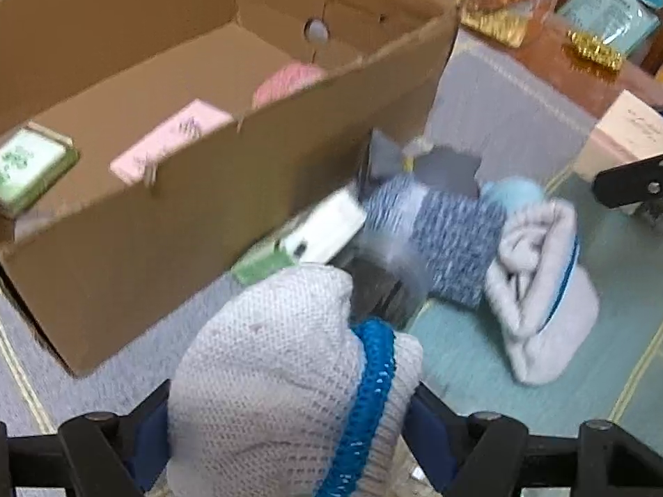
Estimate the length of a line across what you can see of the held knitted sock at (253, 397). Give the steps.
Physical size ≈ 5.9 cm
Edge pixels: (169, 395), (409, 402)
Size in the image = √((409 − 169)² + (402 − 395)²) = 240 px
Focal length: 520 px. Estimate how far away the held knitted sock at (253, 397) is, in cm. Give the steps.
Depth = focal length × physical size / size in the image = 520 × 5.9 / 240 = 12.8 cm
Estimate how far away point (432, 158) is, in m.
0.292
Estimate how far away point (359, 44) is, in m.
0.358
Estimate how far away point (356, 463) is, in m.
0.115
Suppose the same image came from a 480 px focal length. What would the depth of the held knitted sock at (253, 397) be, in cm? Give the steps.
Depth = focal length × physical size / size in the image = 480 × 5.9 / 240 = 11.8 cm
